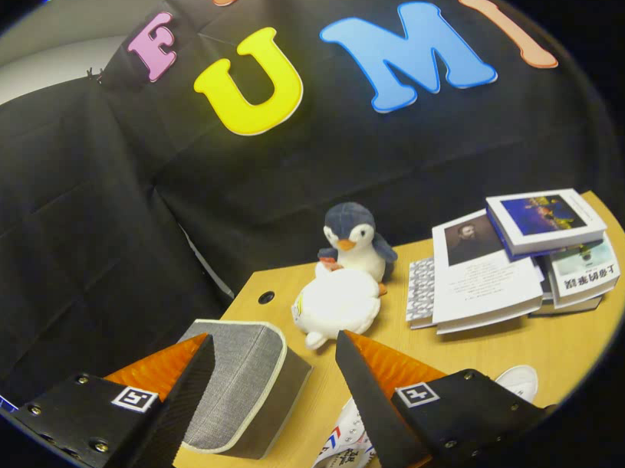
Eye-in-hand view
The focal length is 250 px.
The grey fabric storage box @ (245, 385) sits 287 millimeters from the camera.
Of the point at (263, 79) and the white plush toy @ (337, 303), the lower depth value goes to the white plush toy @ (337, 303).
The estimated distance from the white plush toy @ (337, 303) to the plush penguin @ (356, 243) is 135 millimeters.
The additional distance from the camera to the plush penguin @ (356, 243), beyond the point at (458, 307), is 154 millimeters.
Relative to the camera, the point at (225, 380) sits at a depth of 288 millimeters.
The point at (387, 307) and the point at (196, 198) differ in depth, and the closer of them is the point at (387, 307).
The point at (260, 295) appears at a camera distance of 773 millimeters.
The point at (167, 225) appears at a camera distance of 1018 millimeters.
